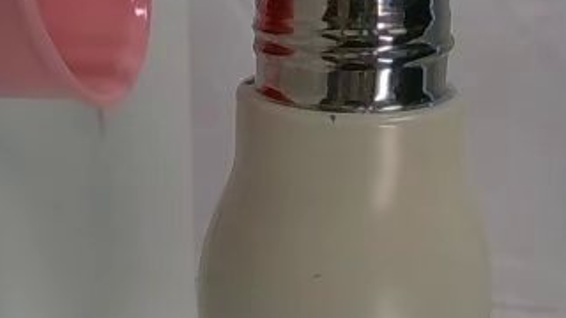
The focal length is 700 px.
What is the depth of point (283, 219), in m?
0.136
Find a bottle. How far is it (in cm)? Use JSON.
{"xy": [345, 306], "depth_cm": 13.5}
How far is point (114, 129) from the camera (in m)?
0.366
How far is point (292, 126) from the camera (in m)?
0.131
